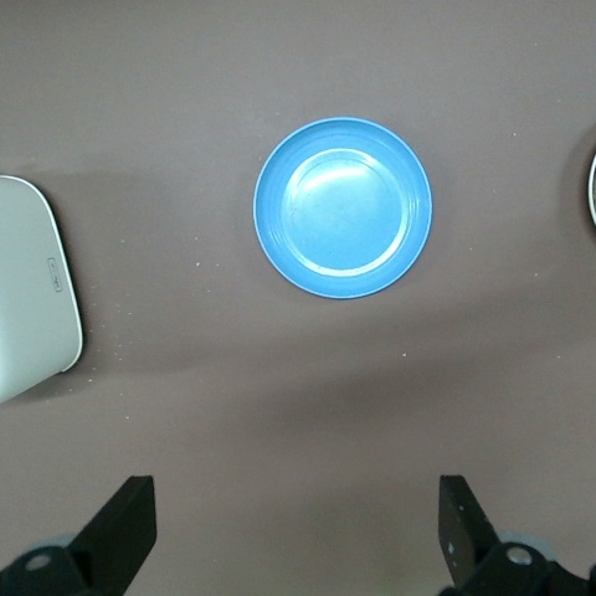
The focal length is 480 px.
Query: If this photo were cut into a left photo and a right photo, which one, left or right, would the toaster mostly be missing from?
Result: right
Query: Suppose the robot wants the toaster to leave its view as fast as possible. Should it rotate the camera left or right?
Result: right
